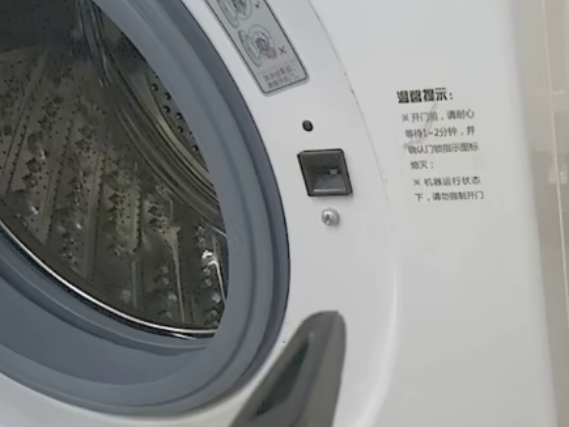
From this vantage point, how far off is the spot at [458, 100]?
22.6 centimeters.

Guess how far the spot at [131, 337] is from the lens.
50.5 centimeters.

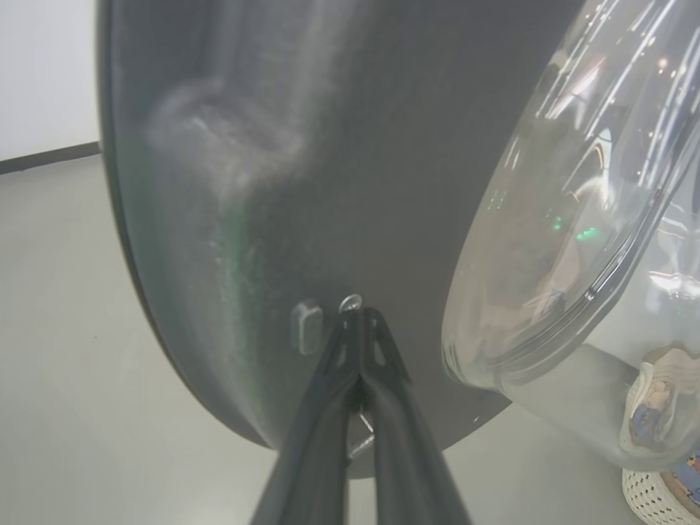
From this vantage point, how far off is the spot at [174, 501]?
43.6 centimeters.

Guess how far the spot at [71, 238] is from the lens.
72.1 centimeters.

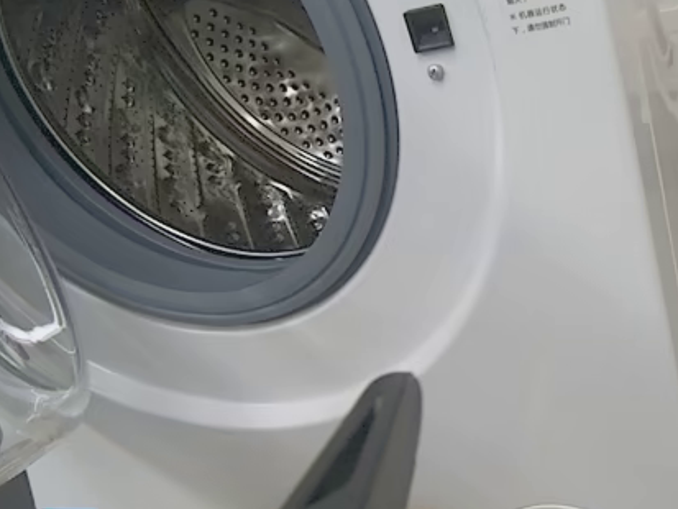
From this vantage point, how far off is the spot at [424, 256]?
48.8 centimeters.

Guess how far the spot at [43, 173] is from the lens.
62.9 centimeters.

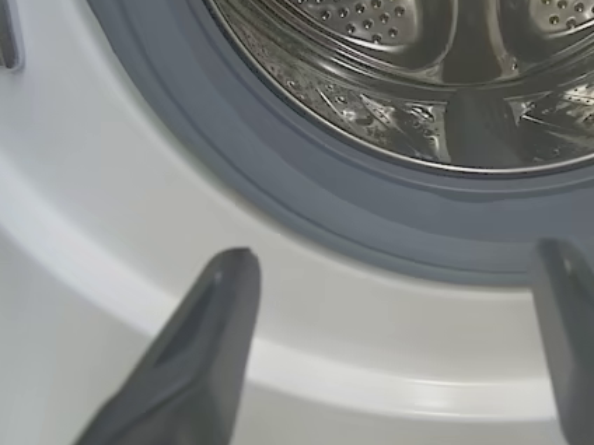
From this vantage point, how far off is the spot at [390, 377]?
36.3 centimeters.

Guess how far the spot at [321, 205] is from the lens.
29.9 centimeters.

